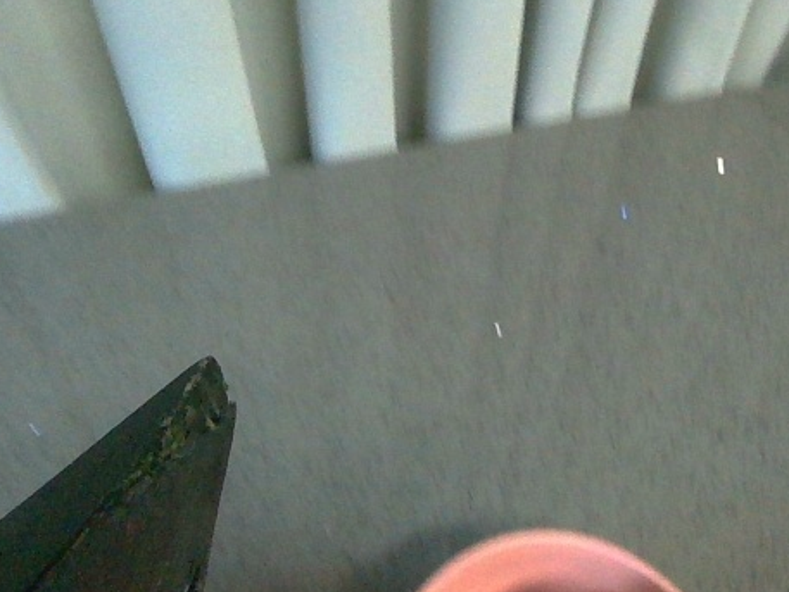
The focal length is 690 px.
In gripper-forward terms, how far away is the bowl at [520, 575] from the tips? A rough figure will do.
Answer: 9 cm
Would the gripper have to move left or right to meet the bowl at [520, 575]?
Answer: right
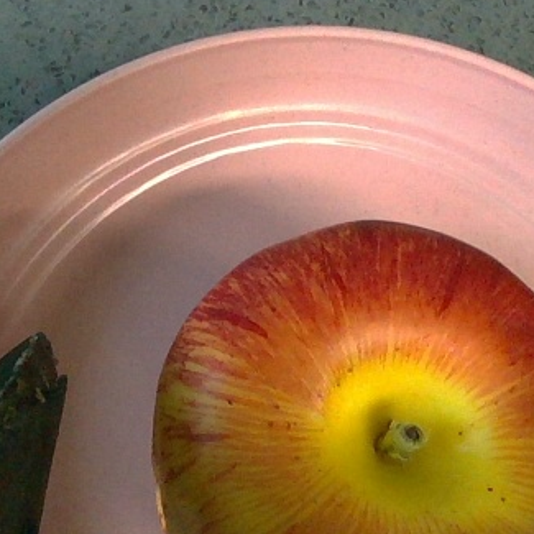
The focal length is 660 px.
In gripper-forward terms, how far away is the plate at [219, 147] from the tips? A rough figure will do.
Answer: 8 cm
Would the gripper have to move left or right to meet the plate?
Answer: left
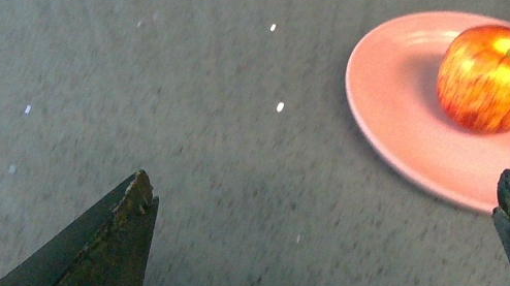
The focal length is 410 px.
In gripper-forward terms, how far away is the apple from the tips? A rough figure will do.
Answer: 14 cm
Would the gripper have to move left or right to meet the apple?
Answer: right
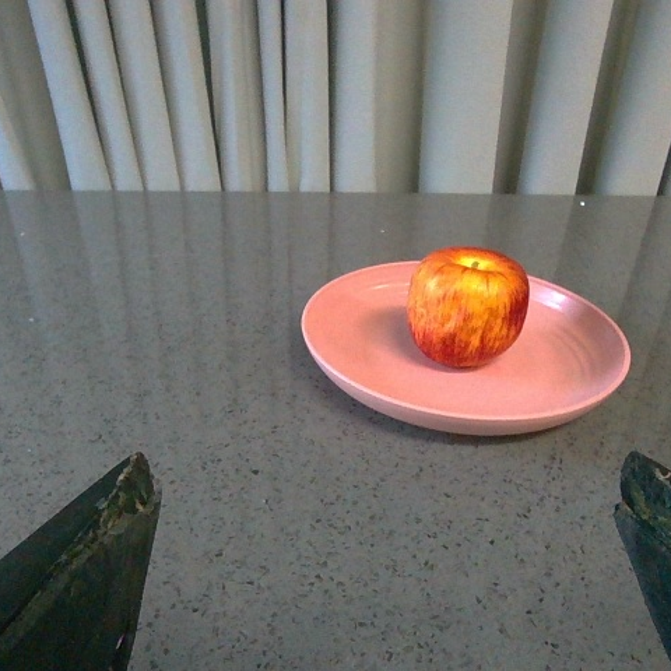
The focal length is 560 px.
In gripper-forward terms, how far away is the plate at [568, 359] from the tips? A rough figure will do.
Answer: 21 cm
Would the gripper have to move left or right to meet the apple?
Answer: right
